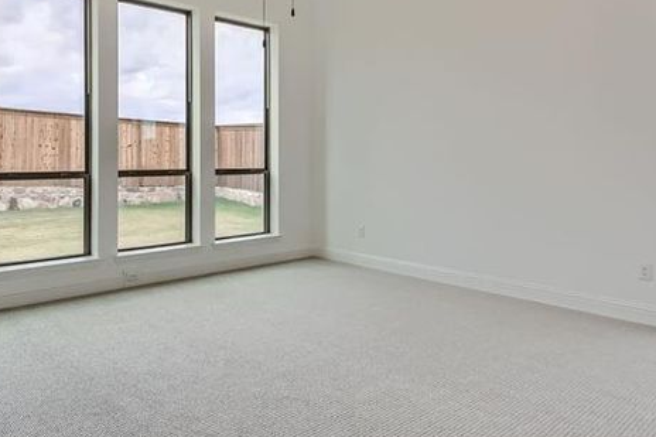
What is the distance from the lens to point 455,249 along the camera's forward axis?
5411 millimetres

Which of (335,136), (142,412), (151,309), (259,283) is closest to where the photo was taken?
(142,412)

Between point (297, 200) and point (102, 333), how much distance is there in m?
3.11

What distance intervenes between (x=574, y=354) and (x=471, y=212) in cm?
179

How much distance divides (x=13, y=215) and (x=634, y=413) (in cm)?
425

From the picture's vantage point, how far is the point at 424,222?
18.3 feet

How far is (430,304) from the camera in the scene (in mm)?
4730

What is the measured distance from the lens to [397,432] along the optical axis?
2592mm

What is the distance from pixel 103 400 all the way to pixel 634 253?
3.88m

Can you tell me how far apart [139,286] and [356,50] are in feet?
11.0

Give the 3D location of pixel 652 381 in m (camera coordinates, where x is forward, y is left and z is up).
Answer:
(3.39, -1.73, -0.86)

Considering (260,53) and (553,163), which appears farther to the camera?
(260,53)

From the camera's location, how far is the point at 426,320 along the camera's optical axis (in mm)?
4300

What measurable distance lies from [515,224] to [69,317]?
148 inches

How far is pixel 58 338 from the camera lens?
351 cm

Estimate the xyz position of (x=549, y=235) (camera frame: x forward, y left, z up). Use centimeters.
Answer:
(488, -179, -11)

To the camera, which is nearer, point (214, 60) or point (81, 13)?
point (81, 13)

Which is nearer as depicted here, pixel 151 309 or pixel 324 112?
pixel 151 309

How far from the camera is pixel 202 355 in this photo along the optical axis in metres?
3.37

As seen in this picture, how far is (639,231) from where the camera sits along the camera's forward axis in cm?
446

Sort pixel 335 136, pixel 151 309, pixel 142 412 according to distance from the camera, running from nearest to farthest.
1. pixel 142 412
2. pixel 151 309
3. pixel 335 136

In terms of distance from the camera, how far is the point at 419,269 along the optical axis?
18.6 ft

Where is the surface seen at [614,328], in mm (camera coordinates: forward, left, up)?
(4331, -1991, -749)
